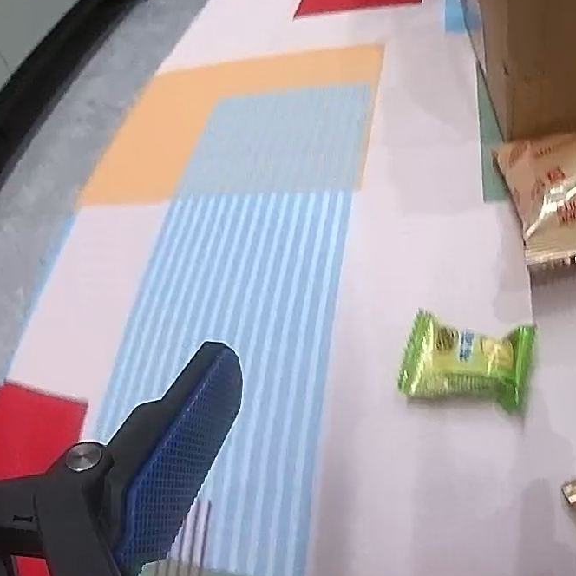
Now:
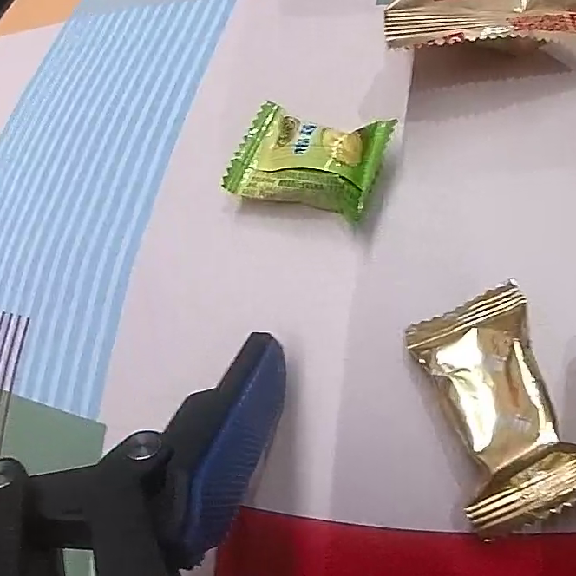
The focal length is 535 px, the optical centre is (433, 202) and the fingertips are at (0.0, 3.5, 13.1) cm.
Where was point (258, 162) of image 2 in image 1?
[425, 366]
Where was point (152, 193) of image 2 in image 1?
[320, 388]
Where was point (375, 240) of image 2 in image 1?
[527, 420]
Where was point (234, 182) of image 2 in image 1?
[407, 384]
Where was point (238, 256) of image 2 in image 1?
[414, 440]
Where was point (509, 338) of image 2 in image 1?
out of view
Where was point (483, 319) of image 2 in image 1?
out of view
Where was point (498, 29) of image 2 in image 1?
out of view
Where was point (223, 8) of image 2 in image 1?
[340, 205]
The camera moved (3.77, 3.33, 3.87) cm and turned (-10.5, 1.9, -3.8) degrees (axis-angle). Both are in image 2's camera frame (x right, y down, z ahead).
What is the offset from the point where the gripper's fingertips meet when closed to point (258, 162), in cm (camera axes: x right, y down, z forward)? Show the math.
Match in image 1: (425, 366)
Lens distortion: small
Corrected for the turn = (425, 366) rotated by (10.5, -1.9, 3.8) degrees = (401, 262)
Disparity in x = 401 − 258 = 143 px
Pixels from centre = 401 − 433 = -32 px
Depth = (focal length × move right − pixels from centre × move ahead) / disparity = (535 × 3.77 − (-32) × 3.87) / 143 = (2016.95 − (-123.84)) / 143 = 2140.79 / 143 = 15.0 cm
Right of the camera ≈ -5.1 cm
Down from the camera ≈ -1.2 cm
From the fingertips = (right, down, depth) − fingertips = (-5.1, -1.2, 15.0) − (0.0, 3.5, 13.1) = (-5.1, -4.7, 1.9) cm
Between the fingers? no
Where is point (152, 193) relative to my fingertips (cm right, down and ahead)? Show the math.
Match in image 1: (320, 388)
Lens distortion: too large to triangulate
Depth ≈ 15.2 cm
Right of the camera ≈ -8.9 cm
Down from the camera ≈ -0.3 cm
From the fingertips = (right, down, depth) − fingertips = (-8.9, -0.3, 15.2) − (0.0, 3.5, 13.1) = (-8.9, -3.8, 2.1) cm
Between the fingers? no
